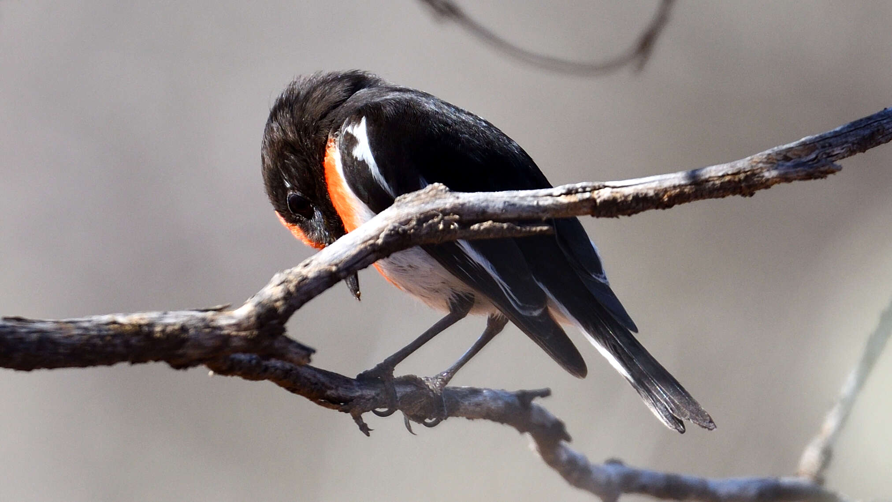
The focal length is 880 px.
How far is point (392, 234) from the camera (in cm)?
11.1
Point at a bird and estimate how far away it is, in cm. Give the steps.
Pixel: (497, 277)
Opposite edges: (279, 98), (715, 426)
Span in the image = √((715 − 279)² + (426 − 98)²) = 546 px
Physical span ≈ 9.2 cm
Distance from the camera = focal length × physical span ÷ span in the image = 880 × 9.2 ÷ 546 = 14.8 cm
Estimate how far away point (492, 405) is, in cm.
16.3
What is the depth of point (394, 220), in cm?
11.2
